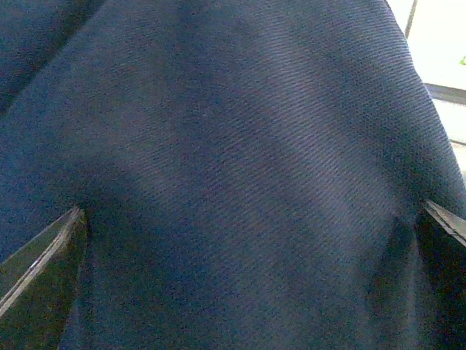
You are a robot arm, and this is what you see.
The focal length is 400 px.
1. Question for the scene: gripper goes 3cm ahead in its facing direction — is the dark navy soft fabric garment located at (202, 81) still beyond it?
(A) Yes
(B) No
B
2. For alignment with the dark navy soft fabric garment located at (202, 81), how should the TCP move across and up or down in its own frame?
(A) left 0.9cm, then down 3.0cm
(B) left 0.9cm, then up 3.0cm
B
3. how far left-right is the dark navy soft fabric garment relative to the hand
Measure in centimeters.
left 0.9cm
